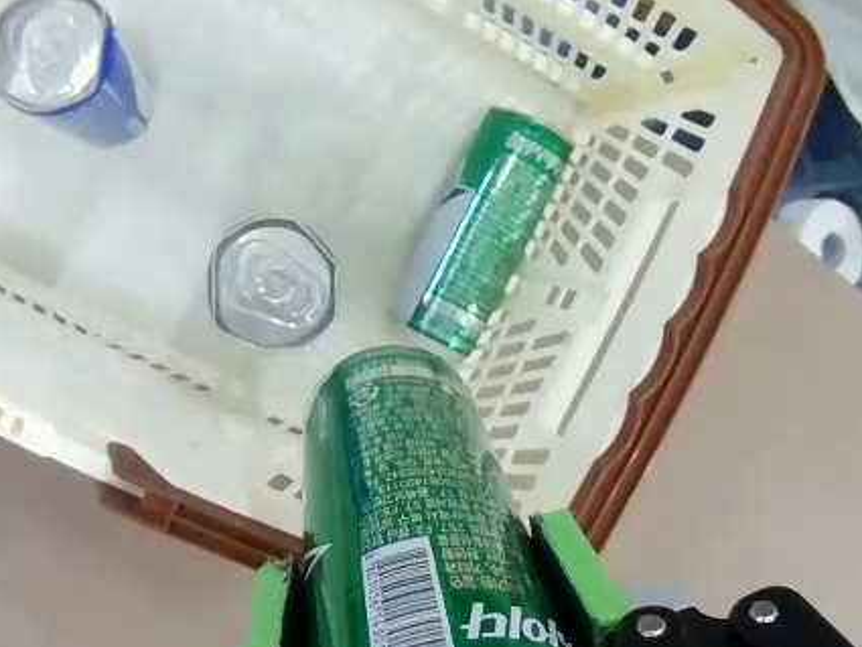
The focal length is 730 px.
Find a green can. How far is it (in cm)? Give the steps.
Location: (487, 230)
Edges: (428, 338), (536, 122)
Size in the image = √((536 - 428)² + (338 - 122)²) = 241 px
Actual size ≈ 13.1 cm
Distance from the camera = focal length · actual size / size in the image = 730 · 13.1 / 241 = 39.7 cm
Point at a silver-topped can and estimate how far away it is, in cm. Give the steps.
Location: (274, 282)
Edges: (271, 220), (271, 347)
Size in the image = 347 - 220 = 127 px
Actual size ≈ 5.3 cm
Distance from the camera = focal length · actual size / size in the image = 730 · 5.3 / 127 = 30.5 cm
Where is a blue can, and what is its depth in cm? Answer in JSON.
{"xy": [67, 61], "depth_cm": 24.5}
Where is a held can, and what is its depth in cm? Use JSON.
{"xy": [412, 544], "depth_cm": 12.0}
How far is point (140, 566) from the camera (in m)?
0.433
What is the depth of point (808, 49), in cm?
23.9
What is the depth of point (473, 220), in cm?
37.5
